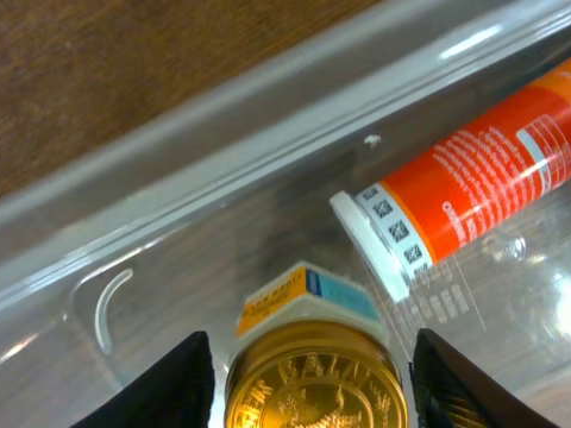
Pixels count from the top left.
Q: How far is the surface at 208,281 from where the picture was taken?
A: around 13.7 centimetres
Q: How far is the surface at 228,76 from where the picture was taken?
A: around 12.6 centimetres
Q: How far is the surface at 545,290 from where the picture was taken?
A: around 13.1 centimetres
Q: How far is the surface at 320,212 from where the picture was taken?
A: around 13.1 centimetres
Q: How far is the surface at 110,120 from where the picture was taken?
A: around 13.0 centimetres
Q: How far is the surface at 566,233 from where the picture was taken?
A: around 12.7 centimetres
